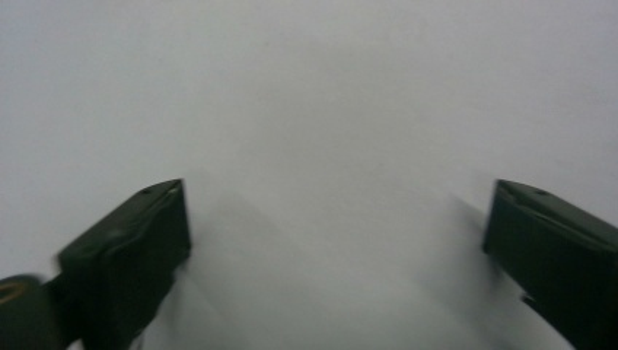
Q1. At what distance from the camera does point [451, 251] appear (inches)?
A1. Looks like 4.3 in.

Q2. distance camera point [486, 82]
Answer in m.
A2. 0.130 m from the camera.

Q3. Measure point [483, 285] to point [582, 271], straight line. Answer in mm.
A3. Roughly 49 mm in a straight line.

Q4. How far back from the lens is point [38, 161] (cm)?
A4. 12.0 cm.

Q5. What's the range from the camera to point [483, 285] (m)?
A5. Maybe 0.107 m.

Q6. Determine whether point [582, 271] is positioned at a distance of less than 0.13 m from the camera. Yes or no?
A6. Yes

